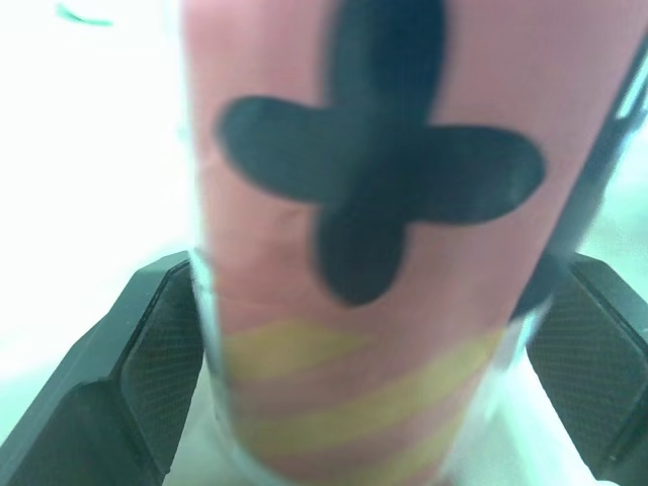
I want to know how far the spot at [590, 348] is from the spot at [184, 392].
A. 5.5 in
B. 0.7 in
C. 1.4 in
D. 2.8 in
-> D
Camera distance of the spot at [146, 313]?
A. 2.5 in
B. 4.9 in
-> A
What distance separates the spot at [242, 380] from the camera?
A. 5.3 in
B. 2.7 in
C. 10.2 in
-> B
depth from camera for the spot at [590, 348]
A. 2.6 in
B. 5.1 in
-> A
